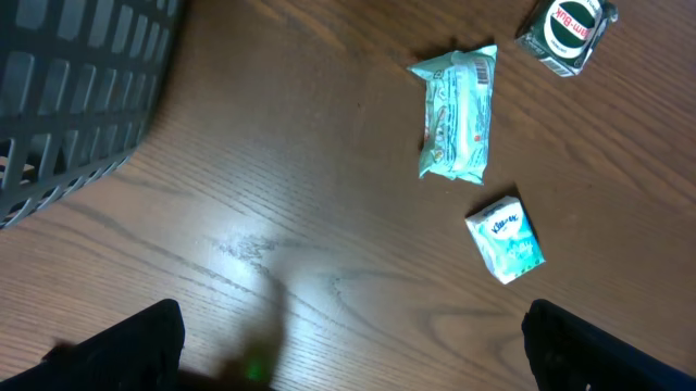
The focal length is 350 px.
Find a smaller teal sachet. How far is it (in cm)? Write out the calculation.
Position in the image: (506, 239)
Edges: (489, 205), (523, 274)
Apparent span = sqrt((523 - 489)^2 + (274 - 205)^2) = 77 px
True span: about 7.6 cm
Distance from the camera = focal length * true span / apparent span = 350 * 7.6 / 77 = 34.5 cm
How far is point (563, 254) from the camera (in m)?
0.385
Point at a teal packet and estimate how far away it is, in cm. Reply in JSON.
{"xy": [457, 114], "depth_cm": 30.7}
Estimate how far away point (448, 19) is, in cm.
32.2
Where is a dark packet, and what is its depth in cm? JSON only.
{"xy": [566, 32], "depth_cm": 30.7}
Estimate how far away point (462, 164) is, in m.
0.317
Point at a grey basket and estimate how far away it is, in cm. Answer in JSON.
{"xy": [75, 88], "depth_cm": 17.4}
